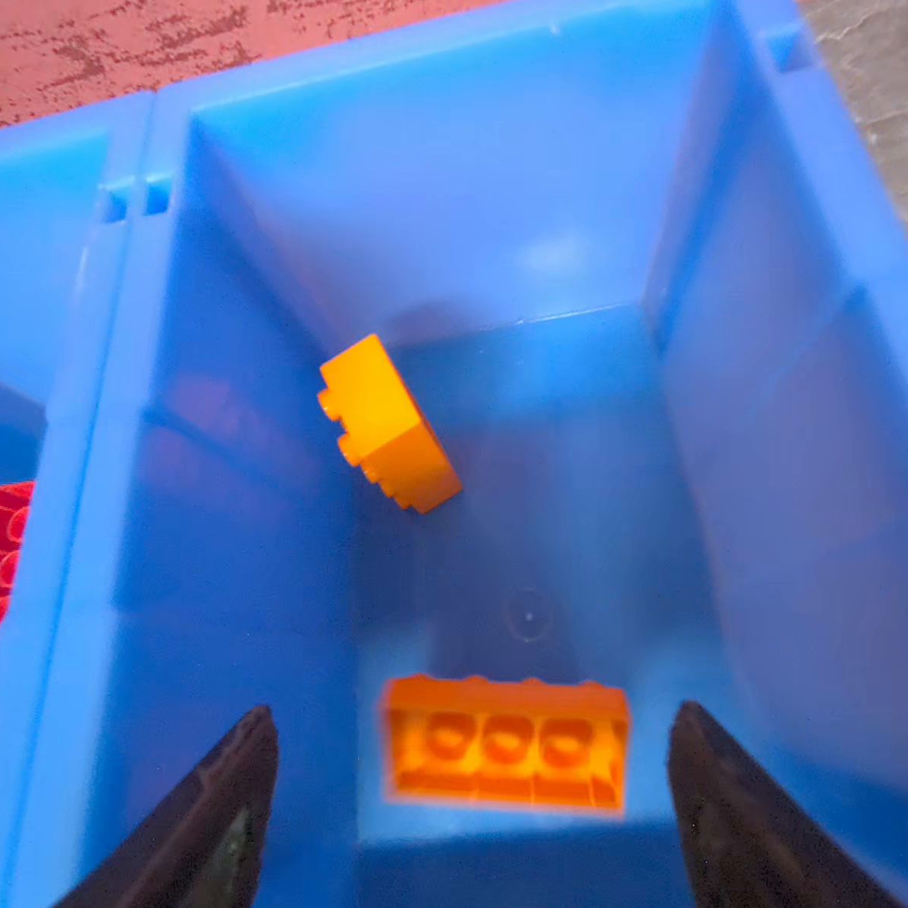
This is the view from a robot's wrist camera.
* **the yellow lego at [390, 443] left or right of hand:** left
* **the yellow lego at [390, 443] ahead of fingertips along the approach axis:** 67 millimeters
